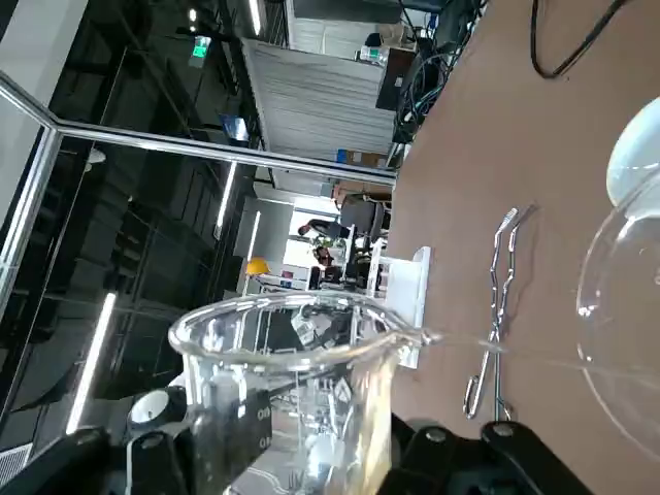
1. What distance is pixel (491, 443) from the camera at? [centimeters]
Around 9.6 cm.
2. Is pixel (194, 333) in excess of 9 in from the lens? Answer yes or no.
No.
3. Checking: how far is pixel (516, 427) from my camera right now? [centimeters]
Around 10.0 cm.
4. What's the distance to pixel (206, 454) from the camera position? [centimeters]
Around 10.2 cm.
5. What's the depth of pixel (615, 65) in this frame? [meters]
Around 0.294 m.
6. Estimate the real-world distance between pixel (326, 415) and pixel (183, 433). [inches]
Around 1.5 in.
